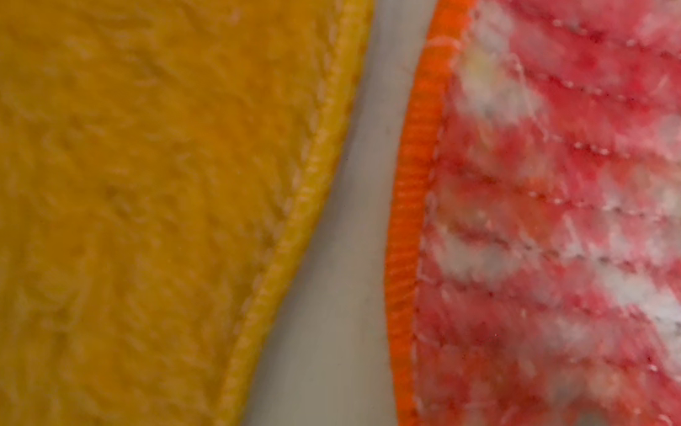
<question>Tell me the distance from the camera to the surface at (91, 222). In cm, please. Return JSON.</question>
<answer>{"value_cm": 9.0}</answer>
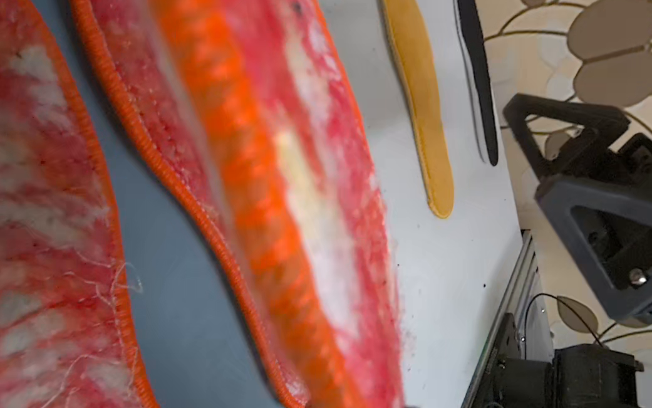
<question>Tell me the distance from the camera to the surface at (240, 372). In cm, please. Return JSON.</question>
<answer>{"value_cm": 22.0}</answer>
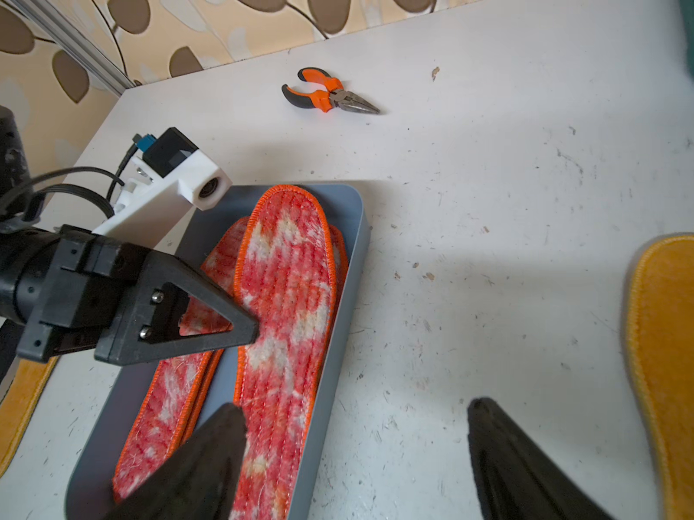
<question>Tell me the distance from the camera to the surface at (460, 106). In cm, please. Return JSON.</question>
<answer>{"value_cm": 28.8}</answer>
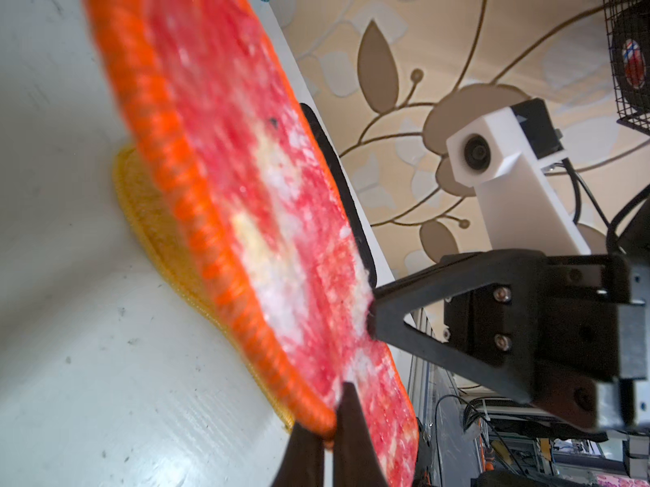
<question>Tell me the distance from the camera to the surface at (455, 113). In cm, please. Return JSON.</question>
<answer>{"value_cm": 38.5}</answer>
